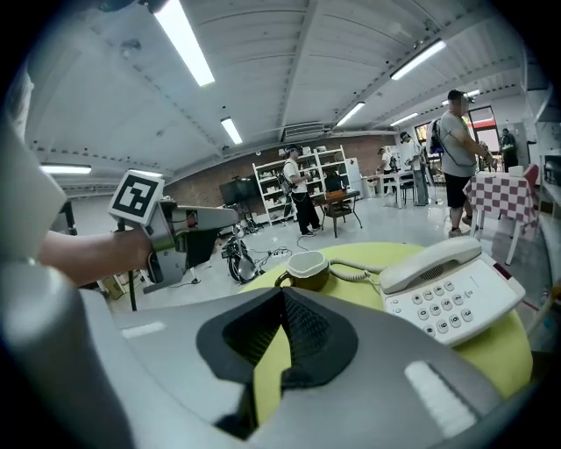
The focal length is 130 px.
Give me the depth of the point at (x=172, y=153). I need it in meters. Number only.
2.631
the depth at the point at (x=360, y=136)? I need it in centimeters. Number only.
387.8
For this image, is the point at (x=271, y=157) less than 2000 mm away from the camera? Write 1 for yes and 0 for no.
0
